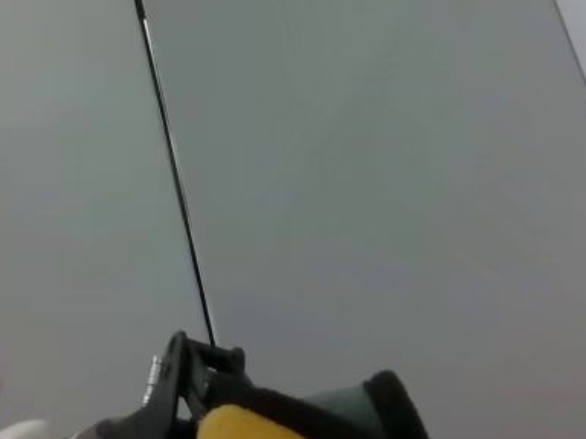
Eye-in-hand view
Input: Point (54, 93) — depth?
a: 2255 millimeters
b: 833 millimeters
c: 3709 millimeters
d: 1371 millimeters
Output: b
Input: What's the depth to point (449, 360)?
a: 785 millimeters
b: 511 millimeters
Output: a
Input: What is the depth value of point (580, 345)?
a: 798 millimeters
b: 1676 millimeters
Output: a
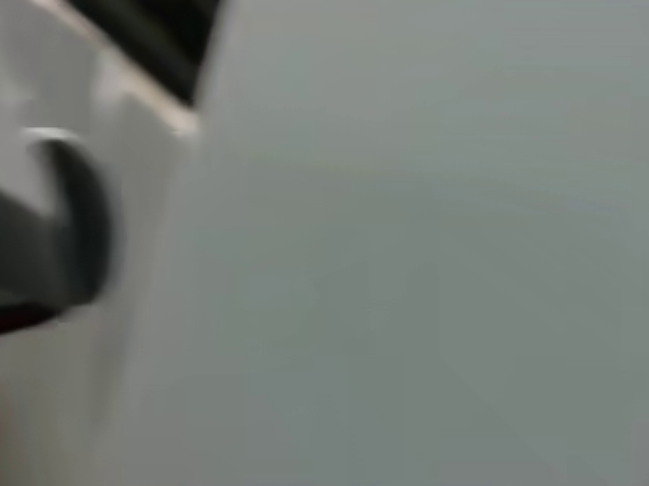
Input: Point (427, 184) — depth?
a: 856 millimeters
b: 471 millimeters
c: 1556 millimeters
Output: a
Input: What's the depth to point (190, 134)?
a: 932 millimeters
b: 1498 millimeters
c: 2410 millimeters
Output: a
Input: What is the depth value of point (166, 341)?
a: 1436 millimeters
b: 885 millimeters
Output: b
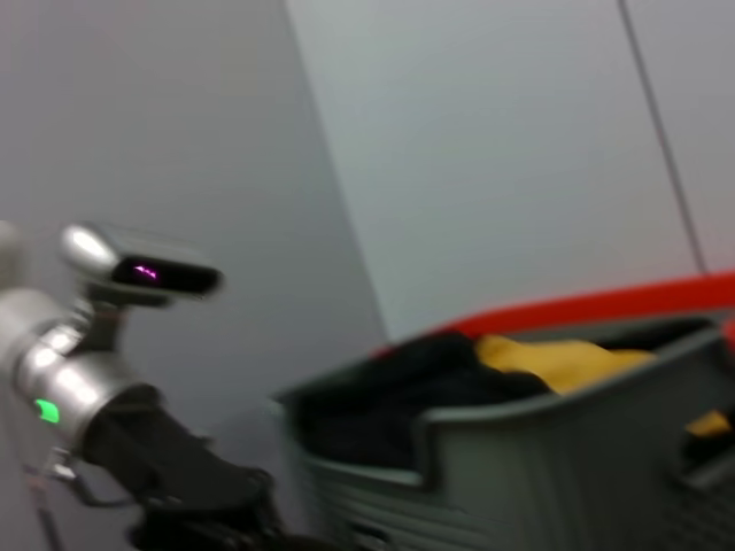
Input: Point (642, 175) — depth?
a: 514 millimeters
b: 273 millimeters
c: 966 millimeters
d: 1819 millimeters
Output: a
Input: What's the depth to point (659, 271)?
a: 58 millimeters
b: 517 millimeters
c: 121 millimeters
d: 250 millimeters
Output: b
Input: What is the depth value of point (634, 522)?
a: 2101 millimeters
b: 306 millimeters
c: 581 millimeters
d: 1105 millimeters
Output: b
